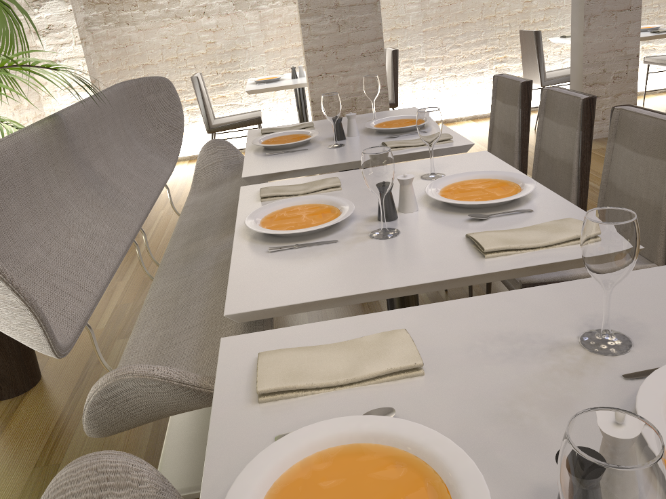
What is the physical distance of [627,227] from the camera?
0.90 m

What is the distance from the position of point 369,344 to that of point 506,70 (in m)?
5.90

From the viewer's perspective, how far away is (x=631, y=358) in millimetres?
966

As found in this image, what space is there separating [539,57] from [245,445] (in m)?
5.39

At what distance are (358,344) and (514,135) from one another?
2.14 m

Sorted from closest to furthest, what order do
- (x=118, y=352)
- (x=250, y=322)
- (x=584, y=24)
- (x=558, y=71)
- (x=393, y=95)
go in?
(x=250, y=322) < (x=118, y=352) < (x=584, y=24) < (x=393, y=95) < (x=558, y=71)

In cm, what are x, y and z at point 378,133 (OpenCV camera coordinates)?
(21, -54, 277)

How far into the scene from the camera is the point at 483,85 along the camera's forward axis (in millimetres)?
6335

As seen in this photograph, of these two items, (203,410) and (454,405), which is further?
(203,410)

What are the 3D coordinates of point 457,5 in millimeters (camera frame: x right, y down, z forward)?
(1266, -2480, 6007)

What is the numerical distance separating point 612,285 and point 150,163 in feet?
8.47

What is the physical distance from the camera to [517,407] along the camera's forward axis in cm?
89

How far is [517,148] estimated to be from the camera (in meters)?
2.88

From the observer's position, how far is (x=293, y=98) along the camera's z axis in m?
6.17

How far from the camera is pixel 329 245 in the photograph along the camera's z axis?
1.57 m

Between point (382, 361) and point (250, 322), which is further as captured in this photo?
point (250, 322)

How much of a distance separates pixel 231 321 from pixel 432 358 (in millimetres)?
892

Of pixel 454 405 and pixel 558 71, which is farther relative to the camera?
pixel 558 71

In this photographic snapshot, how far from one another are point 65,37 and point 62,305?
11.3ft

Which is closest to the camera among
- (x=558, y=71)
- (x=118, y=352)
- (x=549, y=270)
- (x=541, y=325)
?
(x=541, y=325)

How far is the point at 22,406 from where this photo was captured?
2427 millimetres

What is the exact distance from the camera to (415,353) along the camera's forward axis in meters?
1.01

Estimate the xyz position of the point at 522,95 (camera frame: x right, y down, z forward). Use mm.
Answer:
(890, -724, 2787)
